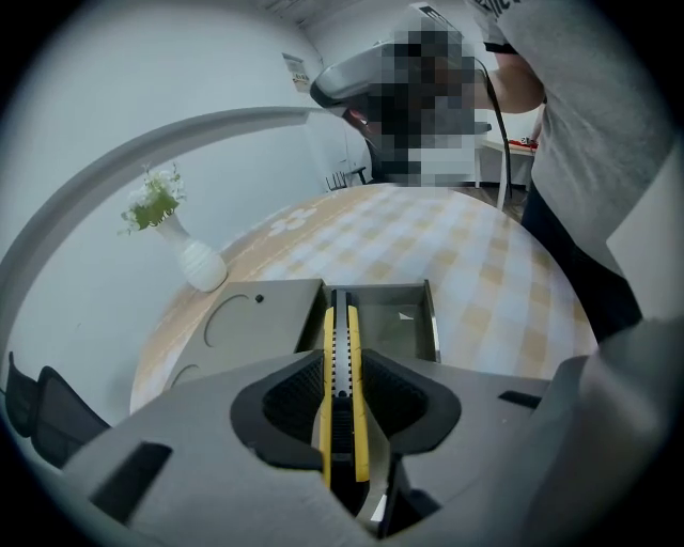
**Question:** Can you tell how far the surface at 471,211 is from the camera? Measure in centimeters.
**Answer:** ~26.8 cm.

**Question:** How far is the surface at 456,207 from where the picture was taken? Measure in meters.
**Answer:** ~0.292 m.

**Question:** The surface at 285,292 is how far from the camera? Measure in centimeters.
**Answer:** ~18.2 cm.

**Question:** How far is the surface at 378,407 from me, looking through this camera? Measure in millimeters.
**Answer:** ~73 mm.

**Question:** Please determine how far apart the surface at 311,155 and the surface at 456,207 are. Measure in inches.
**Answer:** ~78.9 in.

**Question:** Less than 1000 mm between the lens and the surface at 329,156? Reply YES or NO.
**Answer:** NO.

